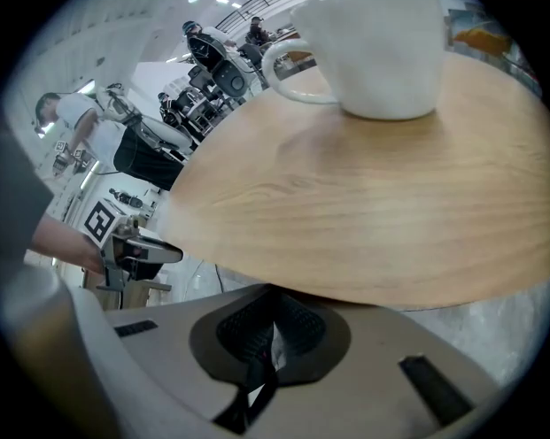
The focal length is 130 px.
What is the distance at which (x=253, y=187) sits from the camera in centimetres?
14.4

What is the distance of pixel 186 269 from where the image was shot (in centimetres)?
104.8

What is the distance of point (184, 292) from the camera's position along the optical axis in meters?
0.931

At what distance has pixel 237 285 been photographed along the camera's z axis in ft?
2.199
